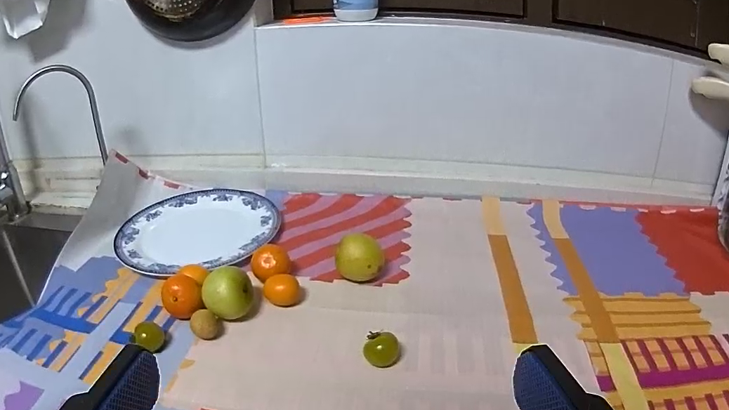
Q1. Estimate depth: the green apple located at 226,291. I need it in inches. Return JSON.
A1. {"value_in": 14.7}

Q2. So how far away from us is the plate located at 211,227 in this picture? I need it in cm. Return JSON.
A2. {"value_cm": 54.9}

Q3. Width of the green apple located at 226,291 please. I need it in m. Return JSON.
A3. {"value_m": 0.049}

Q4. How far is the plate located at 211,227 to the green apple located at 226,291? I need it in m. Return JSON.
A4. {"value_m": 0.194}

